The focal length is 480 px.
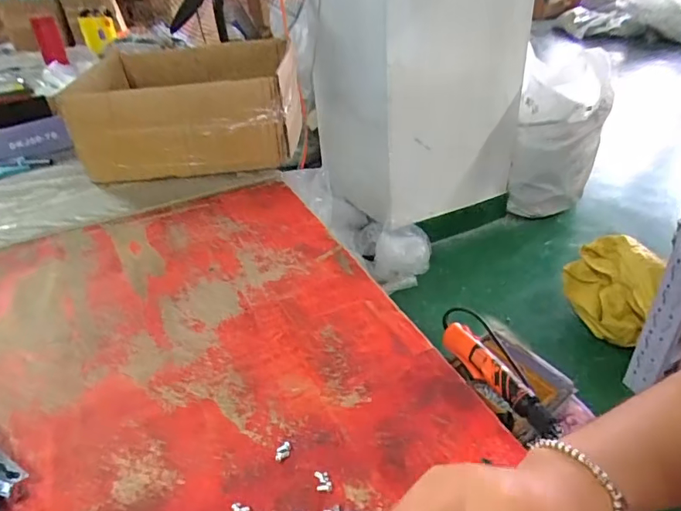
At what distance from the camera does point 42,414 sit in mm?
465

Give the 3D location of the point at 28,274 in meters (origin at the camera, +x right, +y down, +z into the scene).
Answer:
(-0.439, 0.027, 0.678)

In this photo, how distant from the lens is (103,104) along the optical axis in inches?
34.20

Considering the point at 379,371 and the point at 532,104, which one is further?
the point at 532,104

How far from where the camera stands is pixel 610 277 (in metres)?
1.657

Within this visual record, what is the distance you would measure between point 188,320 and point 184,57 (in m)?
0.822

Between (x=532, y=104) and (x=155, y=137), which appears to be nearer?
(x=155, y=137)

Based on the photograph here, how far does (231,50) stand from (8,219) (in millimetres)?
623

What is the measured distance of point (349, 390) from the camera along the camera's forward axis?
461mm

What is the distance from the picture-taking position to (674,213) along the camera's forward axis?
238.9 cm

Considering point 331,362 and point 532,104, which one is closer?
point 331,362

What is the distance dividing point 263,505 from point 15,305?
45.6 cm

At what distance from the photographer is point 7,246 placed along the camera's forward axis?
0.772 metres

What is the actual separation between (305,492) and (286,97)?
72.5 cm

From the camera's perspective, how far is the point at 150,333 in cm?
55.2

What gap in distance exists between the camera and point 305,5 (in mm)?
2206

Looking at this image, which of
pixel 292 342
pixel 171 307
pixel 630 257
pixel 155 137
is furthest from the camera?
pixel 630 257

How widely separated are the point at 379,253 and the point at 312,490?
1486 millimetres

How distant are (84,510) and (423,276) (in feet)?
5.764

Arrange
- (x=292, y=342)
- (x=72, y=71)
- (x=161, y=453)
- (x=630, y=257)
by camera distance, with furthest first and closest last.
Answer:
1. (x=630, y=257)
2. (x=72, y=71)
3. (x=292, y=342)
4. (x=161, y=453)

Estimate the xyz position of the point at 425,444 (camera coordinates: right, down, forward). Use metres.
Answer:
(0.072, 0.159, 0.402)

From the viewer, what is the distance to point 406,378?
0.465 m

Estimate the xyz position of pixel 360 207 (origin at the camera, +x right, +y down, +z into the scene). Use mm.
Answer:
(89, -210, 2114)
